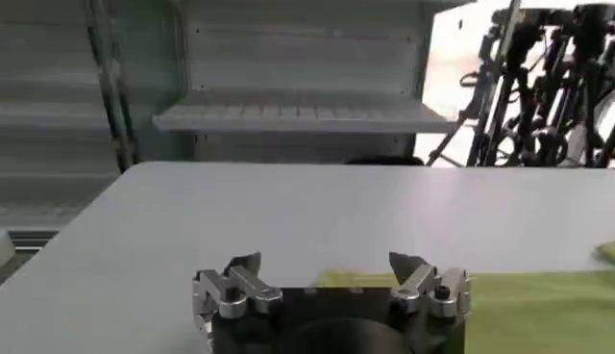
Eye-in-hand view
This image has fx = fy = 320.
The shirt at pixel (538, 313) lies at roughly 9.7 in from the camera.
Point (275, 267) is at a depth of 11.1 in.
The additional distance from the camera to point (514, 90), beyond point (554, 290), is 31.0 in.
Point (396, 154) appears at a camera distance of 53.8 in.
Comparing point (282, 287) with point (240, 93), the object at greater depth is point (240, 93).
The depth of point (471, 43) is 49.8 in.
